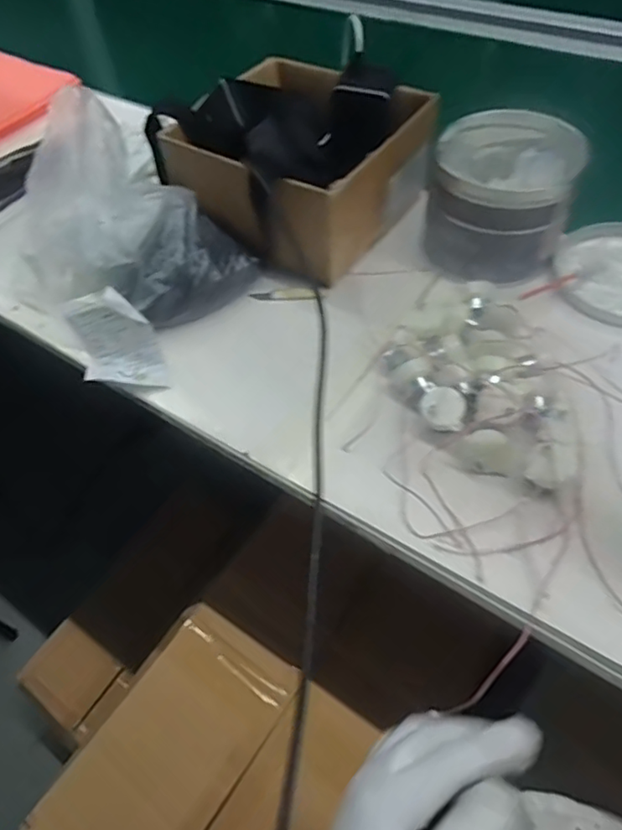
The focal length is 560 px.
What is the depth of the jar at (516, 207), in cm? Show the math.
Edges: (506, 108), (506, 284)
Real size: about 16.8 cm
Apparent size = 284 - 108 = 176 px
Depth = focal length * real size / apparent size = 560 * 16.8 / 176 = 53.5 cm
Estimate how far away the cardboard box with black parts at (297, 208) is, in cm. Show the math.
Edges: (240, 75), (406, 212)
Real size: about 22.0 cm
Apparent size = sqrt((406 - 240)^2 + (212 - 75)^2) = 215 px
Depth = focal length * real size / apparent size = 560 * 22.0 / 215 = 57.3 cm
